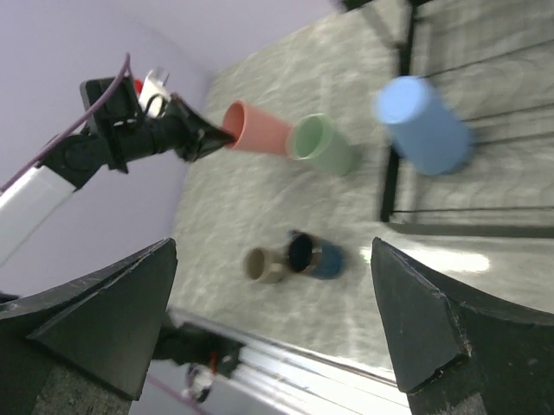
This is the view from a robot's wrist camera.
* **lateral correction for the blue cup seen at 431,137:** right
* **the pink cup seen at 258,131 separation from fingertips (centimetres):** 44.9
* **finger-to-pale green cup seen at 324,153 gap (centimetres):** 38.9
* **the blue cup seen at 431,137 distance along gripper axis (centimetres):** 23.5
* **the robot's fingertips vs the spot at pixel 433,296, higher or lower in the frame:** higher
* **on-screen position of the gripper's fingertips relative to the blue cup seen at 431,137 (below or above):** below
